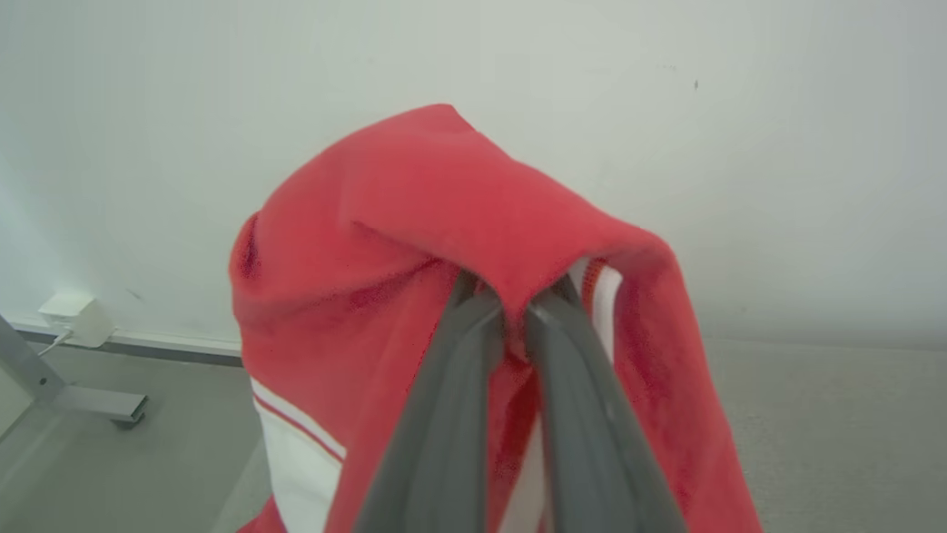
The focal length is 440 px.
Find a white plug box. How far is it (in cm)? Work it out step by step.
Location: (77, 314)
Edge pixels: (56, 294), (99, 345)
Size in the image = sqrt((99 - 56)^2 + (345 - 294)^2) = 67 px
True size: about 10.4 cm
Distance = focal length * true size / size in the image = 440 * 10.4 / 67 = 68.3 cm
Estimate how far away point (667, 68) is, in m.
0.447
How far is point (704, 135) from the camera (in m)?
0.498
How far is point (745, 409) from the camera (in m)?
0.443
